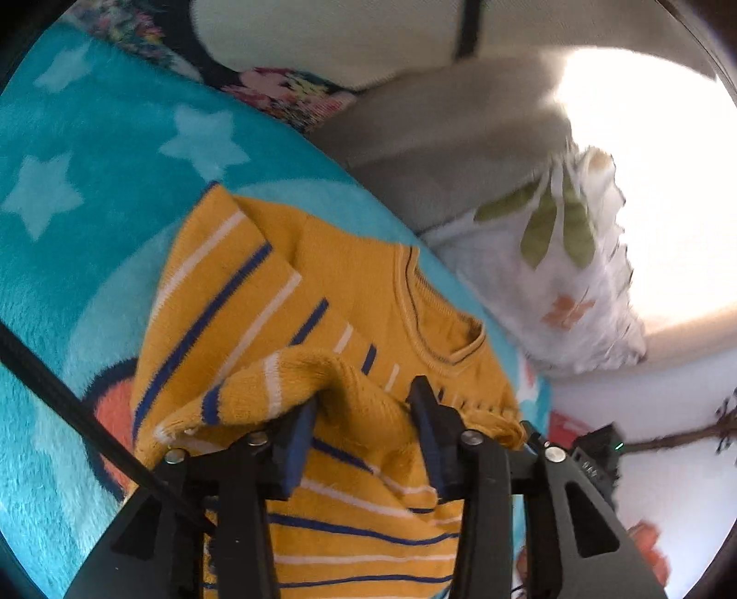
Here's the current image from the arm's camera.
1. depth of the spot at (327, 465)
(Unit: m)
approximately 0.129 meters
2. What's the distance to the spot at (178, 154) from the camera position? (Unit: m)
approximately 0.117 meters
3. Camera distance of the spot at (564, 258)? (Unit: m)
approximately 0.217 meters
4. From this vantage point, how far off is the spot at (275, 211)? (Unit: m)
approximately 0.144 meters
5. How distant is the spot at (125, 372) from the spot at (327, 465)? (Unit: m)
approximately 0.109 meters
